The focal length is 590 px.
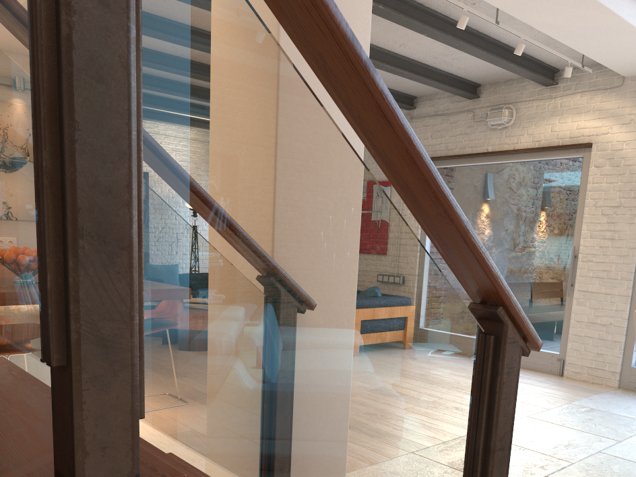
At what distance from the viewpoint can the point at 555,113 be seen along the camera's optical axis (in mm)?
6208

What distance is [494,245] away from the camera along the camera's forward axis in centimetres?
672

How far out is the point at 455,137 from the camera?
7.09m

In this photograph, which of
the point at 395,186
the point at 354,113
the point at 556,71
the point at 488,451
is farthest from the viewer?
the point at 556,71

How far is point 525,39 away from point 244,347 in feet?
15.1

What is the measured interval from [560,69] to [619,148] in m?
1.04

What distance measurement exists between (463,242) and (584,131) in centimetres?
531

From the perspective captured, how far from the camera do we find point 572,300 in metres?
5.93

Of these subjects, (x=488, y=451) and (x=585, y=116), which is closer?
(x=488, y=451)

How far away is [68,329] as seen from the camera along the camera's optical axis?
73 cm

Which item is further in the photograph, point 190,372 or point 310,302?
point 310,302

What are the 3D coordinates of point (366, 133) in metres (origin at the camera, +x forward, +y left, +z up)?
(1.15, -0.09, 0.19)

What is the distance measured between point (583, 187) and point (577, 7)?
7.20 feet

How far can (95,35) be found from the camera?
0.75 metres

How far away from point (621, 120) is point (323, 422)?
561 centimetres

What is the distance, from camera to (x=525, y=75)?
5965 millimetres

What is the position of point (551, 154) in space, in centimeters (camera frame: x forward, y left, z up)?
(624, -237, 83)

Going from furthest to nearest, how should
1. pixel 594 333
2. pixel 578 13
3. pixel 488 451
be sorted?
pixel 594 333
pixel 578 13
pixel 488 451

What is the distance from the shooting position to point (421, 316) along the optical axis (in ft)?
4.06

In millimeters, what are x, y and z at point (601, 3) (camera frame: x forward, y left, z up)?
(4162, -1839, 1493)

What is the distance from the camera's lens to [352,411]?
1.11 meters

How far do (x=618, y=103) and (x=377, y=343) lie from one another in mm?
5505
